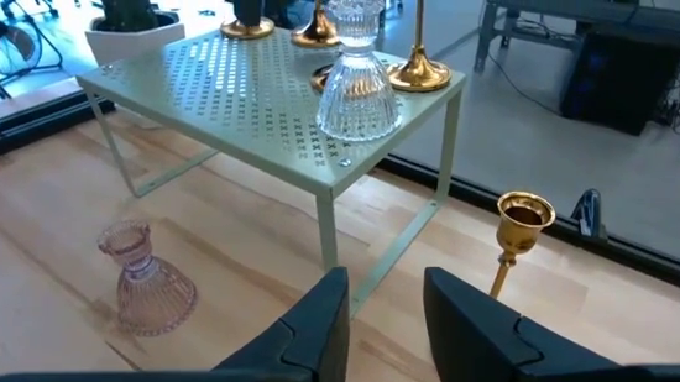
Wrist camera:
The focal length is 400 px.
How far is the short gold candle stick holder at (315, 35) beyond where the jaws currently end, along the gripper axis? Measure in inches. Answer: 14.6 in.
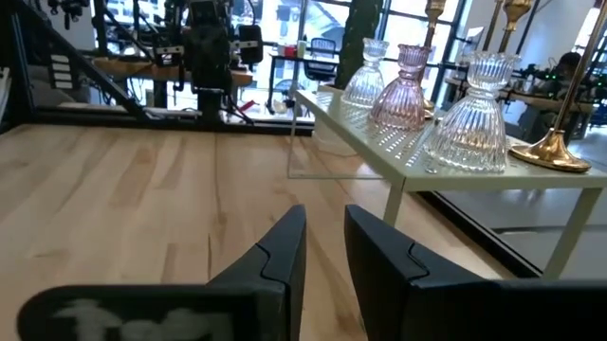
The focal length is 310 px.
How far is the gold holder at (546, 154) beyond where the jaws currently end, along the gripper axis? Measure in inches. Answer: 6.9 in.
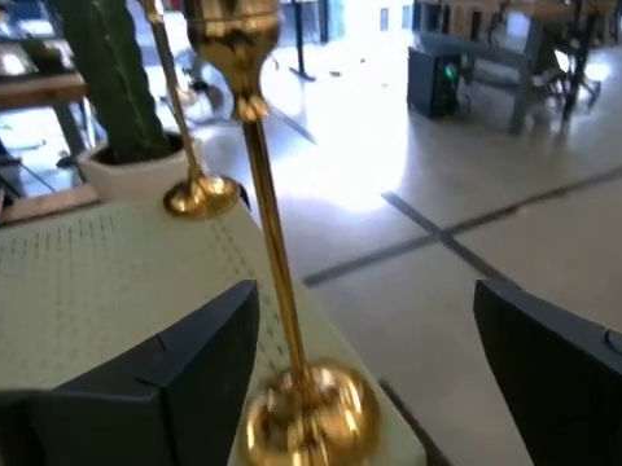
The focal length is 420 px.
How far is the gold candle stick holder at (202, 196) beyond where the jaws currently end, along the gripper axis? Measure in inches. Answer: 10.1 in.
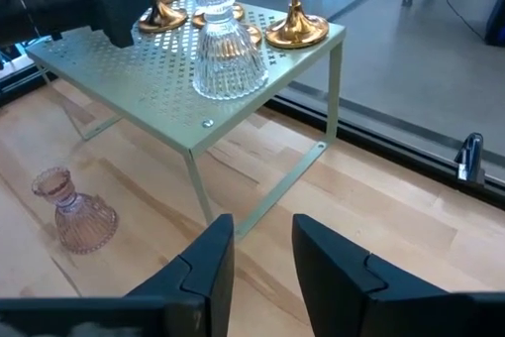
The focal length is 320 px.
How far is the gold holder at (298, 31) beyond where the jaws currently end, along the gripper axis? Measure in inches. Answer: 10.0 in.
